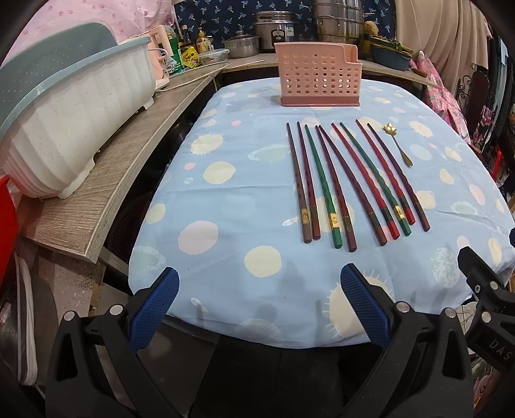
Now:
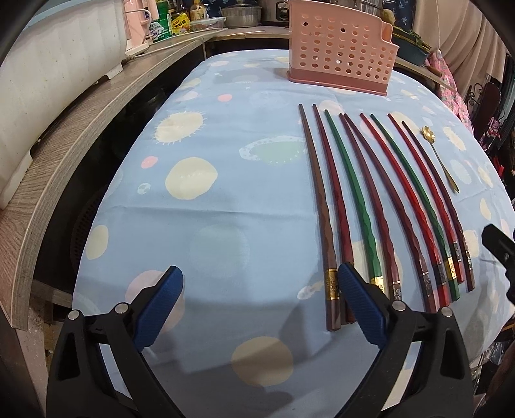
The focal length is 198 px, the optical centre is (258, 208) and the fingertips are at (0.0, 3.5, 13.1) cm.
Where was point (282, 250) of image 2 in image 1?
[274, 203]
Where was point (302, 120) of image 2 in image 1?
[288, 134]
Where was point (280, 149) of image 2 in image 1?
[273, 152]
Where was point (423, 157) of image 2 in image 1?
[381, 145]
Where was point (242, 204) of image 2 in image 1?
[251, 182]
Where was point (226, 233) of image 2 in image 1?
[242, 197]
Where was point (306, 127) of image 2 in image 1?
[290, 137]
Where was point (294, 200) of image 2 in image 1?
[282, 178]
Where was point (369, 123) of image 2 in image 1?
[337, 129]
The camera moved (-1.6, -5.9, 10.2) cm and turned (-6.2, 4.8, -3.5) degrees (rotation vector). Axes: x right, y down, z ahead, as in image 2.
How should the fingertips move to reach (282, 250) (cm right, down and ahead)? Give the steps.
In image 1: (274, 203)
Lens distortion: small
With the camera's turn undone = (274, 203) rotated by (6.2, -4.8, 3.5) degrees = (258, 182)
Shift in y = 182 - 250 = -68 px
Pixels from centre = 182 - 208 = -26 px
Depth = (focal length · move down - pixels from centre · move ahead) / shift = (198 · (-5.9) - (-26) · 10.2) / (-68) = (-1168.2 - (-265.2)) / (-68) = -903 / (-68) = 13.3 cm
Right of the camera = (x - centre x) · depth / focal length = (282 - 258) · 13.3 / 198 = 1.6 cm
Down from the camera = (y - centre y) · depth / focal length = (250 - 208) · 13.3 / 198 = 2.8 cm
Offset = (right, down, depth) - fingertips = (1.6, 2.8, 13.3) - (0.0, 3.5, 13.1) = (1.6, -0.7, 0.2) cm
Between the fingers? yes
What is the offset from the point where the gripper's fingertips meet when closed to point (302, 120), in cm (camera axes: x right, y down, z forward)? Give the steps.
In image 1: (288, 134)
Lens distortion: small
With the camera's turn undone = (288, 134) rotated by (6.2, -4.8, 3.5) degrees = (277, 111)
Shift in x = 277 - 302 = -25 px
Pixels from centre = 277 - 258 = 19 px
Depth = (focal length · move right - pixels from centre · move ahead) / shift = (198 · (-1.6) - 19 · 10.2) / (-25) = (-316.8 - 193.8) / (-25) = -510.6 / (-25) = 20.4 cm
Right of the camera ≈ 4.9 cm
Down from the camera ≈ -9.9 cm
Offset = (right, down, depth) - fingertips = (4.9, -9.9, 20.4) - (0.0, 3.5, 13.1) = (4.9, -13.4, 7.3) cm
Between the fingers? no
